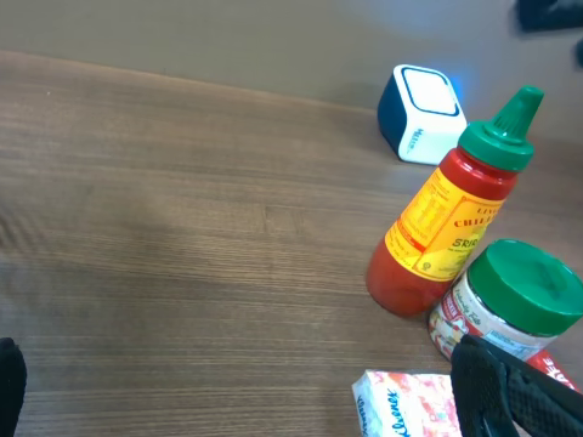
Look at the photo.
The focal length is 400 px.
Q1. How wide do my fingers need to spread to hold the red sauce bottle? Give it in cm.
A1. 4.8

Q2. How much length does the red sauce bottle have? Give it in cm.
A2. 18.0

Q3. What's the 3D distance the tissue pack at (406,407) to the green-lidded jar at (520,295)? Give it in cm.
A3. 9.8

Q4. How far away from the viewer does the red sauce bottle sit? Give it in cm.
A4. 25.9

